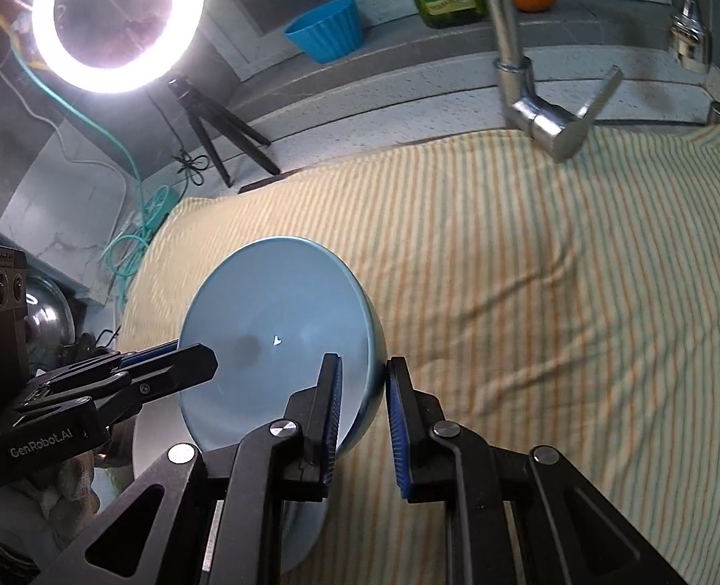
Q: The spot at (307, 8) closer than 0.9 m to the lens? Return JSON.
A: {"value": true}
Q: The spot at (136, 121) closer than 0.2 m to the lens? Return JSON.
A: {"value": false}
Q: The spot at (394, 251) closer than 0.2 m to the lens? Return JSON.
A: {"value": false}
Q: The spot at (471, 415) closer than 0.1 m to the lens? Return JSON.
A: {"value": false}
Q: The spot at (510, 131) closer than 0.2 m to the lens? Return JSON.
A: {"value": false}
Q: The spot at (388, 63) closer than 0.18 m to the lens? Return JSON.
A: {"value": false}
